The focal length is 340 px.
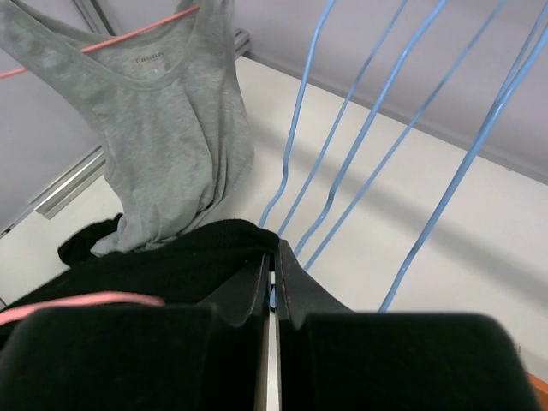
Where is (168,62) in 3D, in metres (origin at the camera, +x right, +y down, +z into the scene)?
(-0.140, -0.192, 0.434)

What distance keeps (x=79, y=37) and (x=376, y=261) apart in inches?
19.50

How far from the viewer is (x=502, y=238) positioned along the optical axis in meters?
0.54

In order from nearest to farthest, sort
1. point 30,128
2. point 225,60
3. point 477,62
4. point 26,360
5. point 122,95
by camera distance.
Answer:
point 26,360 < point 122,95 < point 225,60 < point 477,62 < point 30,128

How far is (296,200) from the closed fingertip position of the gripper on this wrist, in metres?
0.45

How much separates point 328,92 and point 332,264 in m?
0.40

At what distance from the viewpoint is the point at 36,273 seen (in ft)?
1.90

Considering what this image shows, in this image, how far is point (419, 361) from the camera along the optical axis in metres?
0.03

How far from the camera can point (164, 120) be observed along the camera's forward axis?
45.8cm

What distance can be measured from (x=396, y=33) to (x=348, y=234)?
36.0 cm

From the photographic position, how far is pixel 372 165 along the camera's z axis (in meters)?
0.63

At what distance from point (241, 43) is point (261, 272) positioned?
821mm

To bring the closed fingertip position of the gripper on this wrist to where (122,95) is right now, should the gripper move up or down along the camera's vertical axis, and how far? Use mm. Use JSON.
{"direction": "up", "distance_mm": 160}

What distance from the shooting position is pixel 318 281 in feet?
1.73

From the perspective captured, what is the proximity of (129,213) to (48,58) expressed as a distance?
0.23 metres

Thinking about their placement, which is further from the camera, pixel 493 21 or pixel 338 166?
pixel 338 166

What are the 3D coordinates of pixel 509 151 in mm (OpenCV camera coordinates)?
(430, -108, 606)

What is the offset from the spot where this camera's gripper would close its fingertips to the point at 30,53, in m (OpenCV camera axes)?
(-0.251, -0.179, 0.192)

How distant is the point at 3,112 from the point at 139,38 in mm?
353

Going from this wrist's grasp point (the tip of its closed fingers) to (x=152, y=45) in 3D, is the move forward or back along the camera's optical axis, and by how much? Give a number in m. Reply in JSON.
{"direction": "forward", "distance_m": 0.265}

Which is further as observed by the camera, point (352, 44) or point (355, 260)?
point (352, 44)

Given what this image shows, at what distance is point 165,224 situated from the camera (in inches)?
20.18

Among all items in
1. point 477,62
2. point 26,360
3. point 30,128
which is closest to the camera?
point 26,360

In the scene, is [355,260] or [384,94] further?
[384,94]

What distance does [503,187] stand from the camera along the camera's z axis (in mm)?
583

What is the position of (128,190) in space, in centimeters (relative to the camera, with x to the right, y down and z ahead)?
(-22.0, -2.9, 50.1)

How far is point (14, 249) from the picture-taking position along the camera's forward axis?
1.989 feet
